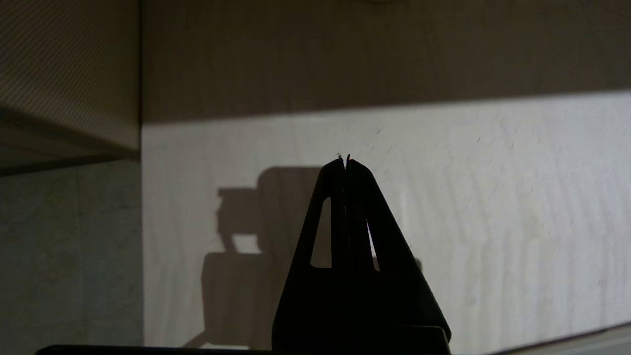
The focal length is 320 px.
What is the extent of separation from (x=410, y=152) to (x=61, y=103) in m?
0.172

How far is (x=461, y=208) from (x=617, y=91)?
10.9 centimetres

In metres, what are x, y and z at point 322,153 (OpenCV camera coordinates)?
(0.004, -0.016, 0.179)

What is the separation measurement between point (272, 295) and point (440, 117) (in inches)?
5.31

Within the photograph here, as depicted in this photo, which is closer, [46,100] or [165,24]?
[46,100]

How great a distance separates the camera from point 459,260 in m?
0.166

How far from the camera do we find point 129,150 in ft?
0.585

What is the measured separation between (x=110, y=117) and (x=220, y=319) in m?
0.121

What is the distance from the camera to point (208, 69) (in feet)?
0.612

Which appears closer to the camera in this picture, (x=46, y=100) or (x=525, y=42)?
(x=46, y=100)

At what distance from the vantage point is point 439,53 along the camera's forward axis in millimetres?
182

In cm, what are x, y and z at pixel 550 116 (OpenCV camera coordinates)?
(13.0, -3.5, 17.4)

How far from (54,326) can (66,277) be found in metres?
0.132

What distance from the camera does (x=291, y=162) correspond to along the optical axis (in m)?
0.179

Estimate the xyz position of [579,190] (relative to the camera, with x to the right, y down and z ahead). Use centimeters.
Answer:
(14.2, 0.5, 16.9)

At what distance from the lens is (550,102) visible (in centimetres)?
17.5

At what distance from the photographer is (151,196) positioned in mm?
179

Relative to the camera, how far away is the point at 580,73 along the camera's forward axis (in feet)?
0.579

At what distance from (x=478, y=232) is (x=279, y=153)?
4.53 inches

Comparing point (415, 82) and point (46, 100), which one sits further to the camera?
point (415, 82)

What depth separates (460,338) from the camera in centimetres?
16.0
